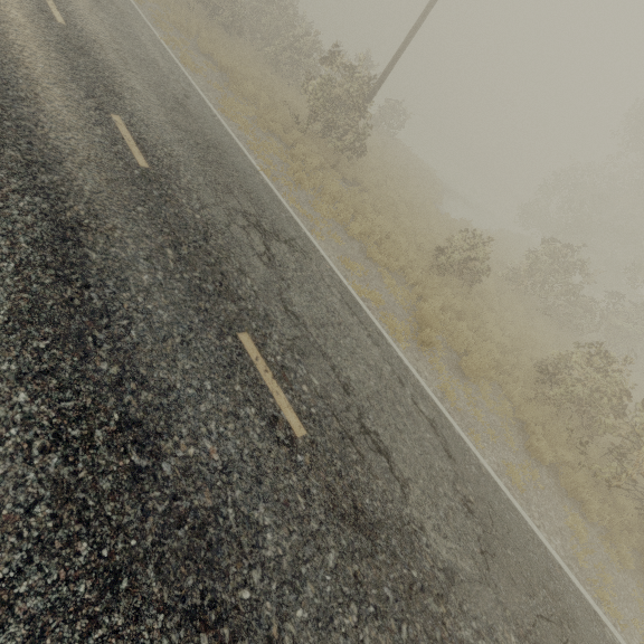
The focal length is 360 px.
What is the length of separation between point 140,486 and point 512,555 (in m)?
5.61

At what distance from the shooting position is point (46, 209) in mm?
4991

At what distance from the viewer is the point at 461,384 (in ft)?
28.9

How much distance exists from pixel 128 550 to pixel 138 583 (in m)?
0.27

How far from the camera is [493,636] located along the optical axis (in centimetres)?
453

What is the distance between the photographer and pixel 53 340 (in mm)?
3954

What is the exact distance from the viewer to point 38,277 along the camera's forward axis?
4.31 metres

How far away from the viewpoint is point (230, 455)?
4.17m

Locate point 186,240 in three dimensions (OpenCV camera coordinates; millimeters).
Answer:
(-2311, -1400, 6126)

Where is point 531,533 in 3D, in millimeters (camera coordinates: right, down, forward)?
(3704, 3716, 6355)

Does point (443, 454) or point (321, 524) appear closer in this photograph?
point (321, 524)

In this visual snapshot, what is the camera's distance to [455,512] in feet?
18.3

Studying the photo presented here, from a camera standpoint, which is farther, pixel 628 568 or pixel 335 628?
pixel 628 568

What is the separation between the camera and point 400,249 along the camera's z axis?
40.4 ft

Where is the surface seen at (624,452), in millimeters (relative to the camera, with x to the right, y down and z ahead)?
(7498, 3203, 8800)

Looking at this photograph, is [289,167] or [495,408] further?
[289,167]

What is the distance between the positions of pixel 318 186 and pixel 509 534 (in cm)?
1064

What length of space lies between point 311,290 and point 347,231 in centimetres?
442

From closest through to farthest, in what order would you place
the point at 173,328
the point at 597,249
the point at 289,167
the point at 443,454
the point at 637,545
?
1. the point at 173,328
2. the point at 443,454
3. the point at 637,545
4. the point at 289,167
5. the point at 597,249

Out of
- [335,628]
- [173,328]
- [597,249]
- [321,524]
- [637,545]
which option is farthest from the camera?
[597,249]

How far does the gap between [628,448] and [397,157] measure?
65.1ft

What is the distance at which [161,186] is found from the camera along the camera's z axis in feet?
22.2

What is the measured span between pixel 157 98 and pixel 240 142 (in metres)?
2.51
